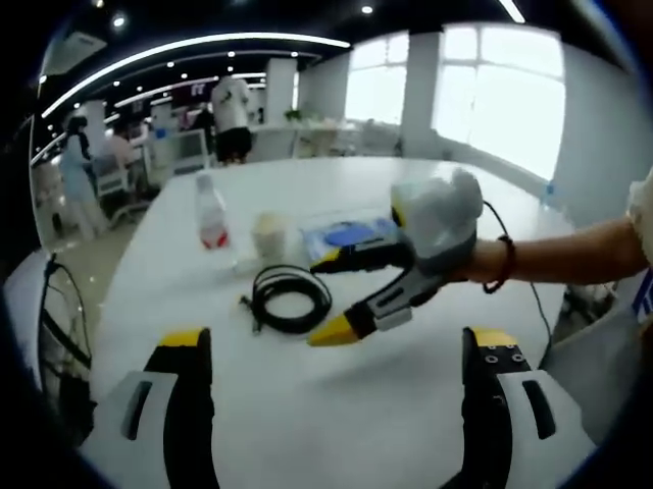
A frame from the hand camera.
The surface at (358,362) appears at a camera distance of 0.23m.
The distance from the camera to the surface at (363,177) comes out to 0.84m.
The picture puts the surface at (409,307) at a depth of 0.16m.
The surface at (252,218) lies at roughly 0.50m from the camera.
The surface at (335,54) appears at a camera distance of 3.76m.
